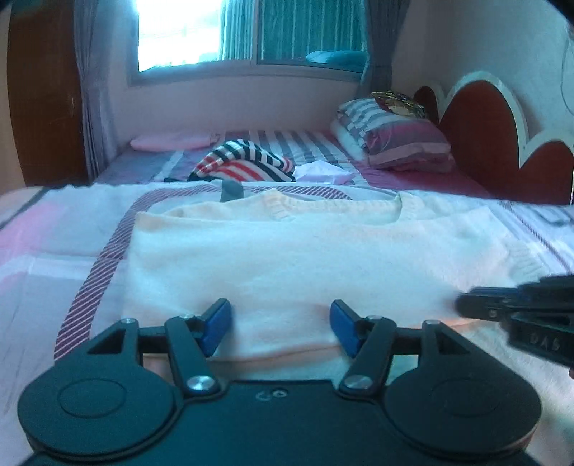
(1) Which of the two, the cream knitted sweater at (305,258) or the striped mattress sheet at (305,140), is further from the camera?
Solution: the striped mattress sheet
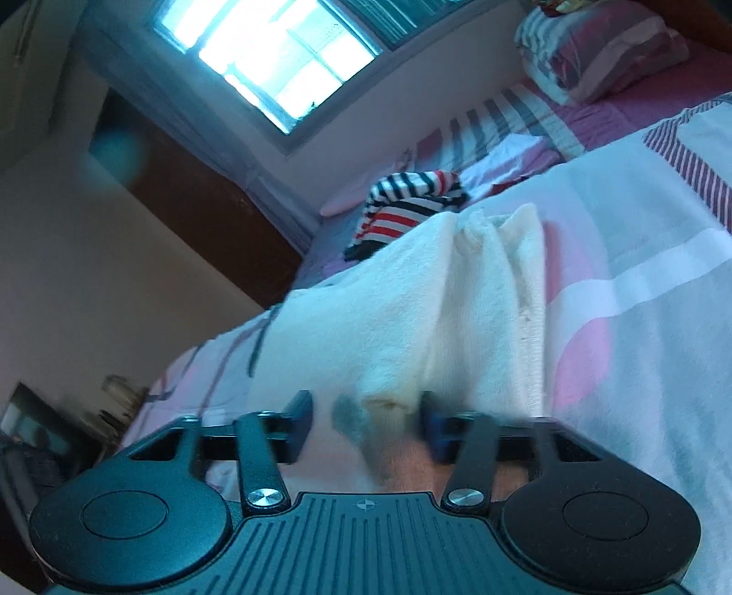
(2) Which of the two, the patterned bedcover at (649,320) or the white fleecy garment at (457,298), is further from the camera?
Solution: the white fleecy garment
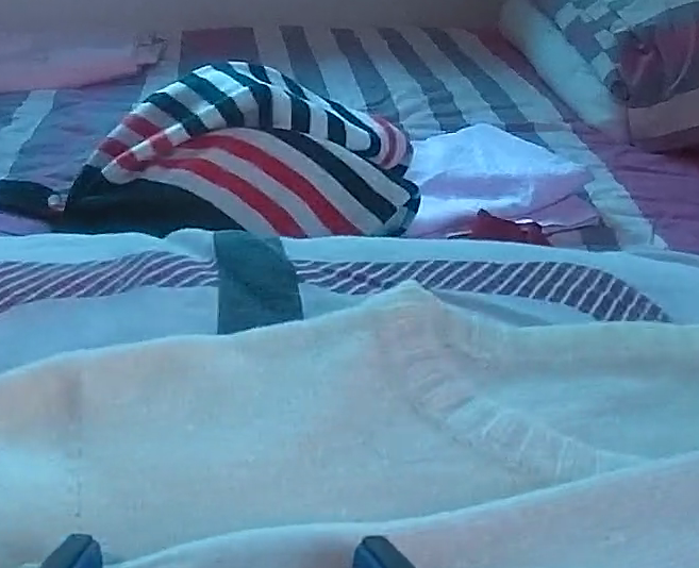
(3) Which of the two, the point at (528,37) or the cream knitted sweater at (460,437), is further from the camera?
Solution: the point at (528,37)
